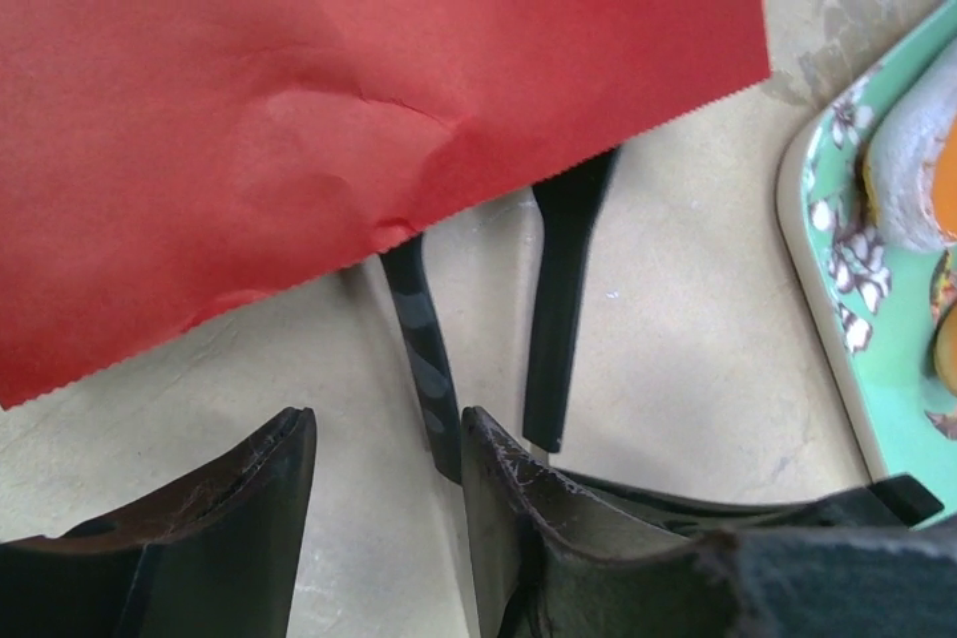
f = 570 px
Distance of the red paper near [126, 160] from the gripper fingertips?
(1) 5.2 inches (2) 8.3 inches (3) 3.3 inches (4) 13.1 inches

3

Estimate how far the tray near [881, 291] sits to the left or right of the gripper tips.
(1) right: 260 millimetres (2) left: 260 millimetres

1

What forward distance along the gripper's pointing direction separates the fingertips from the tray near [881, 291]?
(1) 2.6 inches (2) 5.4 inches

2

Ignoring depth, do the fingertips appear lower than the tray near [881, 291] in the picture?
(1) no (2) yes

2

